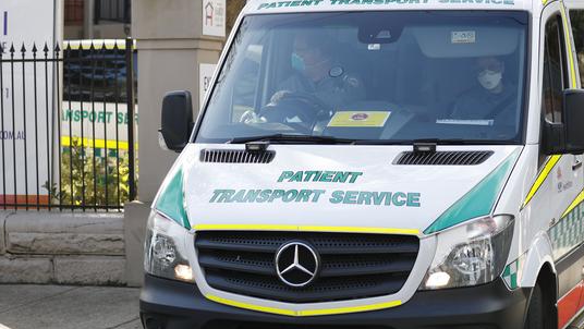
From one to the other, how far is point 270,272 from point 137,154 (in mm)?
4854

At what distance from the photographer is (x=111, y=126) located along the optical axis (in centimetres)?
1386

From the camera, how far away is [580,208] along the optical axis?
734 centimetres

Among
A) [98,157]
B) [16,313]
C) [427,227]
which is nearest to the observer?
[427,227]

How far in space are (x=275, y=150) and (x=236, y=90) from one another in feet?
2.36

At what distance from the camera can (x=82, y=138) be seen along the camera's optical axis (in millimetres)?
10960

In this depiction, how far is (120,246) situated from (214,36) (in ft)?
5.91

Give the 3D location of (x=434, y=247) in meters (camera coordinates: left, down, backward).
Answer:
(-0.62, 0.36, -5.71)

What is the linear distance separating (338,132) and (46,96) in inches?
197

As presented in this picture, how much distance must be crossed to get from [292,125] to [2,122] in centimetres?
474

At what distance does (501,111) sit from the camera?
21.5 ft

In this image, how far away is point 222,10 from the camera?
1045cm

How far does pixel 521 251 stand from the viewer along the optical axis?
6002 millimetres

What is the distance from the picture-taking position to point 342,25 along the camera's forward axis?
712 centimetres

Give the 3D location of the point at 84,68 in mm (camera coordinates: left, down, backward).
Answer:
(1850, -859, -11615)

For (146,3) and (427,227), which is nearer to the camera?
(427,227)

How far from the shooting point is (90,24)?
27923mm

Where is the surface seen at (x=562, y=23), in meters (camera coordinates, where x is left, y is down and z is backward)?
(-1.53, -0.80, -7.42)

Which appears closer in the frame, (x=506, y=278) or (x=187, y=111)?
(x=506, y=278)

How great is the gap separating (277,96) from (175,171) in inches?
29.9

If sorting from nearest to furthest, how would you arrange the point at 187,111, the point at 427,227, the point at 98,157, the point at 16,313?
the point at 427,227, the point at 187,111, the point at 16,313, the point at 98,157

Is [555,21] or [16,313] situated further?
[16,313]

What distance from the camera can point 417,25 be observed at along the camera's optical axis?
6983 millimetres
